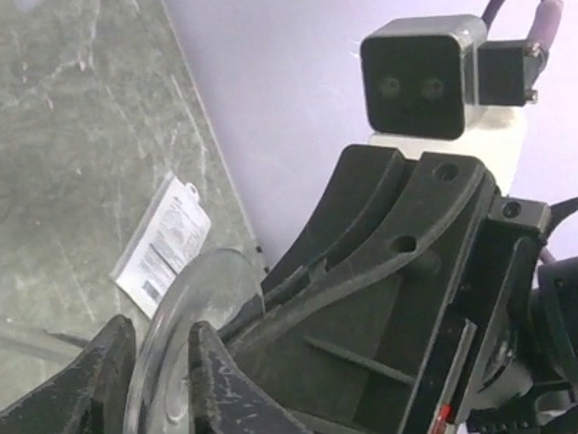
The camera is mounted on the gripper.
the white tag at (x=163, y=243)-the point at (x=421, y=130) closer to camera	The point at (x=421, y=130)
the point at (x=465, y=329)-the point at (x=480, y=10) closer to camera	The point at (x=465, y=329)
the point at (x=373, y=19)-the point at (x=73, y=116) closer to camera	The point at (x=73, y=116)
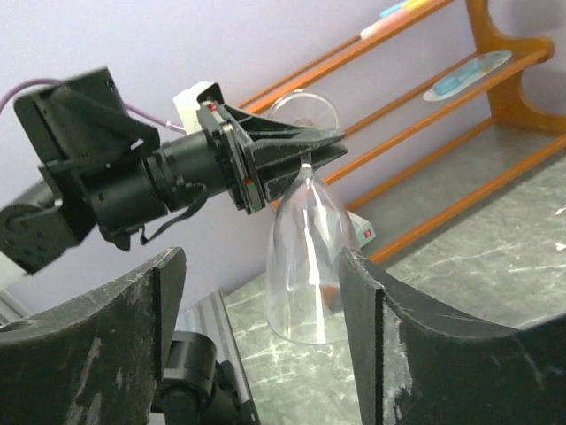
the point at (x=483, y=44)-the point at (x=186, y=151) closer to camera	The point at (x=186, y=151)
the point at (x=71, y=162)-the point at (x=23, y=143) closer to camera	The point at (x=71, y=162)
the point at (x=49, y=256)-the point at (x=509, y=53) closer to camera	The point at (x=49, y=256)
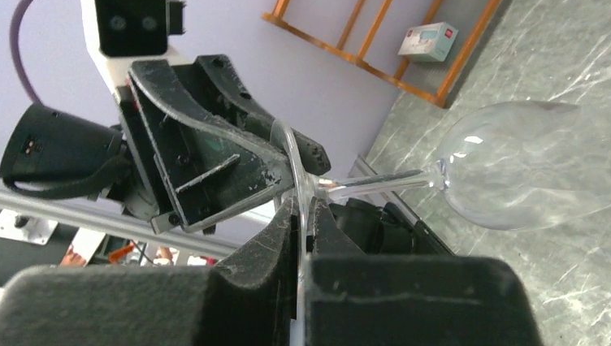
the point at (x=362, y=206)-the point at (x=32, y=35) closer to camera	The point at (x=362, y=206)
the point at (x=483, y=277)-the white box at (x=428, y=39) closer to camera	The point at (x=483, y=277)
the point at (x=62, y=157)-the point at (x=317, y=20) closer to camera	The point at (x=62, y=157)
